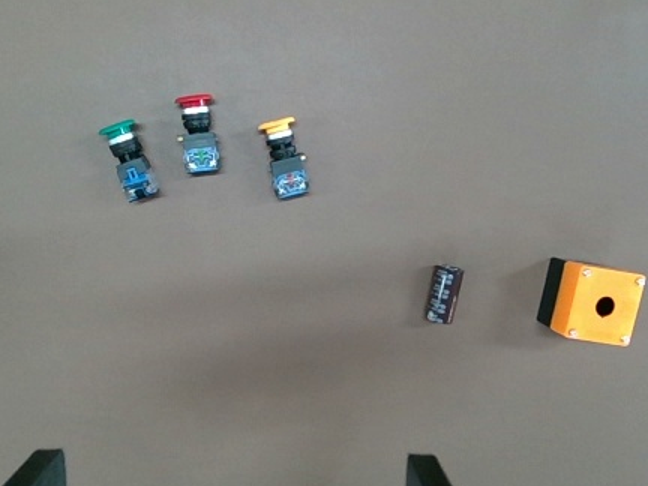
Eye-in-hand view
The spot at (404, 380) — depth in cm? A rough figure will do. Write numbers in words. -> Sixty-eight centimetres
camera to the spot at (449, 246) distance pls
Measure in cm. A rough figure will do. Write numbers in words. -> Sixty-six centimetres
Report the depth value at the spot at (594, 42). Measure in cm. A rough figure will do. Write numbers in words. -> Sixty-five centimetres
What distance is the spot at (179, 315) from the camera at in cm? A rough figure will do. Write numbers in words. -> Sixty-four centimetres
